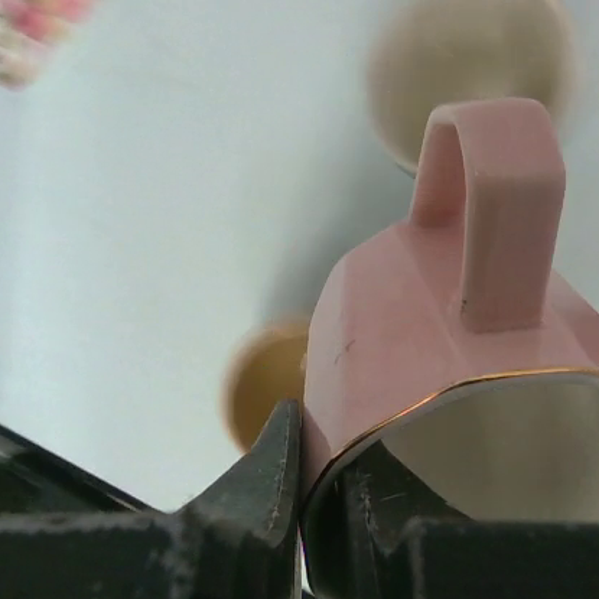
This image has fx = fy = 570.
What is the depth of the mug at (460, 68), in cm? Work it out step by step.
Real size ≈ 8.3 cm
Edge pixels: (368, 103), (568, 28)
Size in pixels = √((568 - 368)² + (103 - 28)²) = 214 px
Depth = focal length · real size / size in pixels = 570 · 8.3 / 214 = 22.1 cm
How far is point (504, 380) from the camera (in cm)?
9.3
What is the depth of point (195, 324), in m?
0.406
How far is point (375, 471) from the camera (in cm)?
9.6
